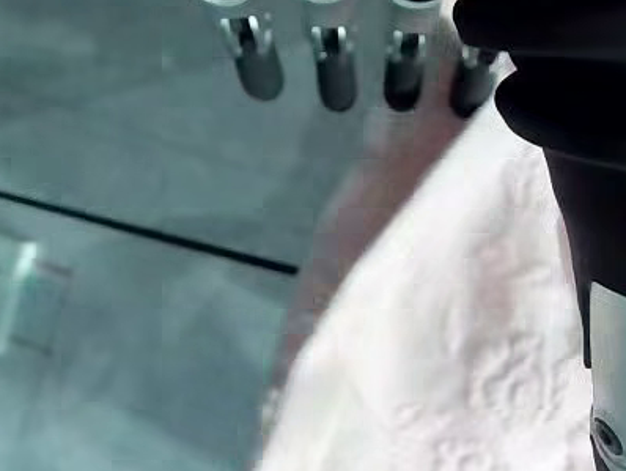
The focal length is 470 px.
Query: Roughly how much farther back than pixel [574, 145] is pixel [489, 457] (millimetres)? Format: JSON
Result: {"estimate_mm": 136}
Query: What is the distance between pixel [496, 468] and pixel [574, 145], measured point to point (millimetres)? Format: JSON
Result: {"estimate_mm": 175}
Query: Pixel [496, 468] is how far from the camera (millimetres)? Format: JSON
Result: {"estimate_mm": 191}
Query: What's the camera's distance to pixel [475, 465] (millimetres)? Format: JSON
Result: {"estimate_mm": 194}
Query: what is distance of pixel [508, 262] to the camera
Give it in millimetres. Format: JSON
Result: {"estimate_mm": 191}
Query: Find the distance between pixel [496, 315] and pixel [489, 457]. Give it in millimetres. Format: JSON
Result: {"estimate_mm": 56}
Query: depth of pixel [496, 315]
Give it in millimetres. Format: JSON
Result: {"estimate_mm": 192}
